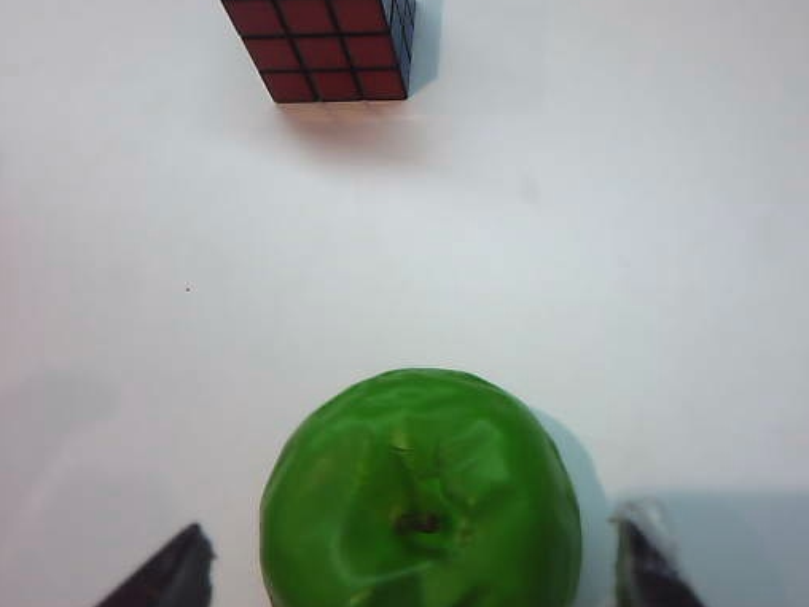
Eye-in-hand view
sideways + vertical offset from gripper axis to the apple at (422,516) Left 0.2 in, then down 1.9 in
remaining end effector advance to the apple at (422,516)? 1.6 in
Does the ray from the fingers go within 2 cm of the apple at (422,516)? Nope
